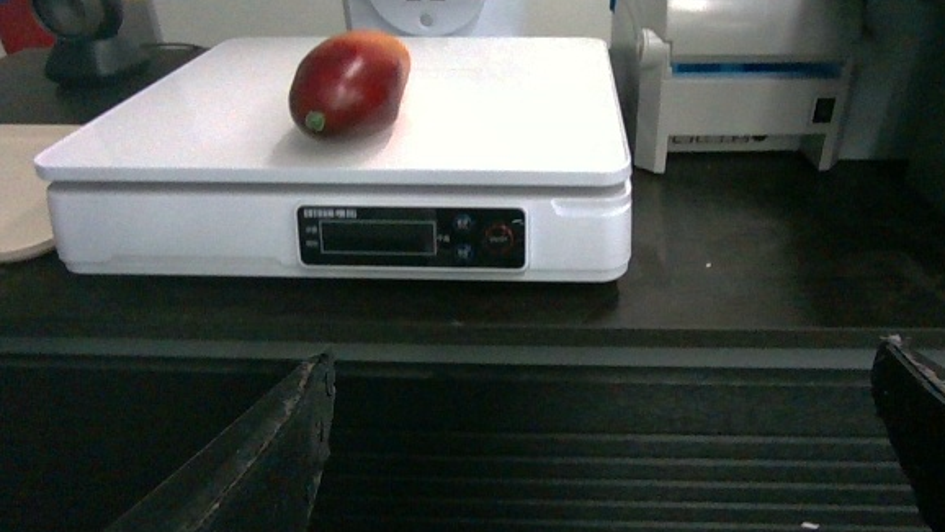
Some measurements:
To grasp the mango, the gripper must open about 0.066 m.
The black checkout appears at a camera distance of 0.422 m.
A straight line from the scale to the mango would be 0.075 m long.
